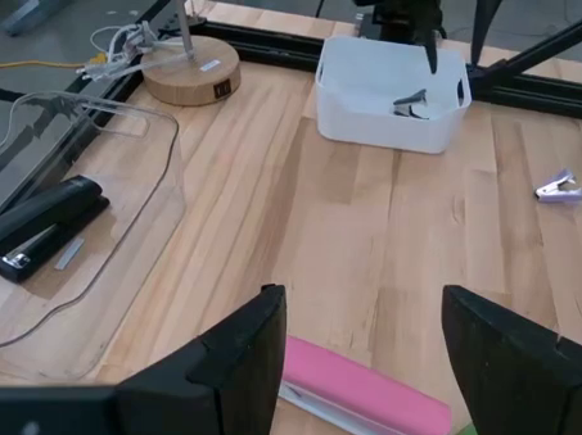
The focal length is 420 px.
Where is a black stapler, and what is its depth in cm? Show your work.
Location: (50, 217)
Opposite edges: (30, 199), (60, 248)
Size in the image = √((60 - 30)² + (248 - 199)²) = 57 px
Real size ≈ 5.6 cm
Distance = focal length · real size / size in the image = 420 · 5.6 / 57 = 41.3 cm
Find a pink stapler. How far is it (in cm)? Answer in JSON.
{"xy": [396, 417], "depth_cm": 28.3}
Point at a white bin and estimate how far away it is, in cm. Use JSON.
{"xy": [373, 71], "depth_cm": 60.8}
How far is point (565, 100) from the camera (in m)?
0.66
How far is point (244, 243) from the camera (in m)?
0.45
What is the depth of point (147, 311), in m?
0.39
